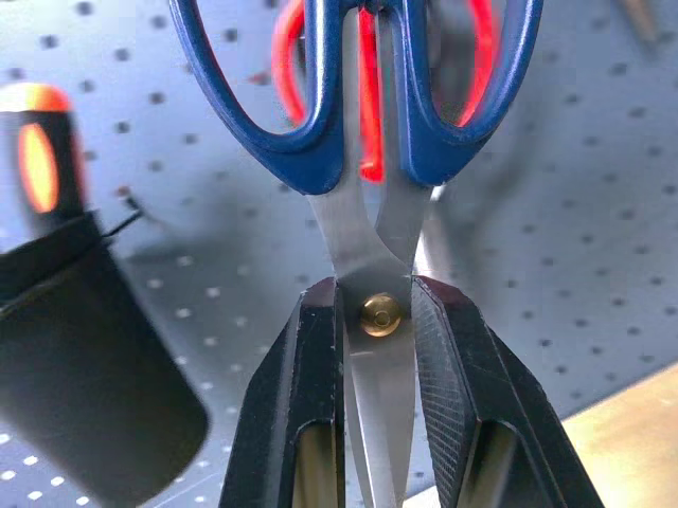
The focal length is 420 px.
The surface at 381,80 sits 86 mm from the camera.
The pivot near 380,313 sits 102 mm from the camera.
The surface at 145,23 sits 188 mm from the camera.
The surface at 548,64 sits 197 mm from the camera.
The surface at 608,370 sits 268 mm from the camera.
